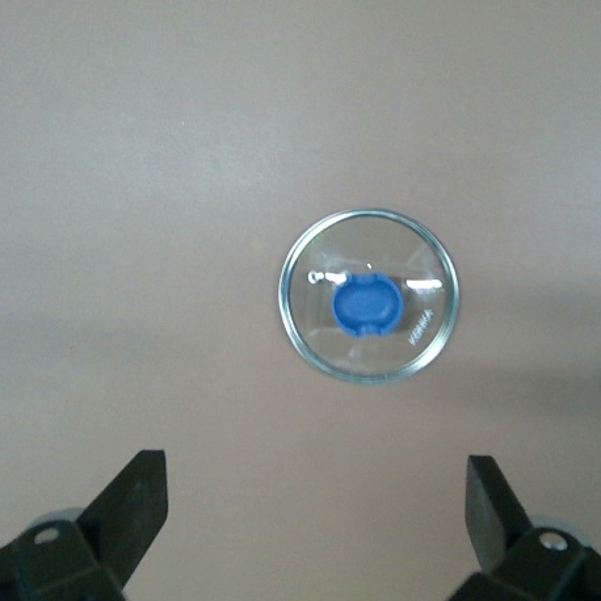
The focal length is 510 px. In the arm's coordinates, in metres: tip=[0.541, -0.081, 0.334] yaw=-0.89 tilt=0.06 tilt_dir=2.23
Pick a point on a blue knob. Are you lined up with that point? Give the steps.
Blue knob: pixel (366, 305)
Where the gripper would land: (358, 334)
Gap right in the picture ≈ 0.008 m
Gap up in the picture ≈ 0.026 m
Picture right, in the arm's axes = (cos(yaw), sin(yaw)) = (cos(-0.89), sin(-0.89)) = (0.629, -0.777)
Picture up, in the arm's axes = (-sin(yaw), cos(yaw)) = (0.777, 0.629)
Move = gap right · picture right + gap up · picture up = 0.008 · (0.629, -0.777) + 0.026 · (0.777, 0.629) = (0.025, 0.010) m
New position = tip + move = (0.541, -0.081) + (0.025, 0.010) = (0.566, -0.071) m
Length of the move = √(0.025² + 0.010²) = 0.027 m
Lined up (within 0.02 m)? 0.027 ≥ 0.02, so no
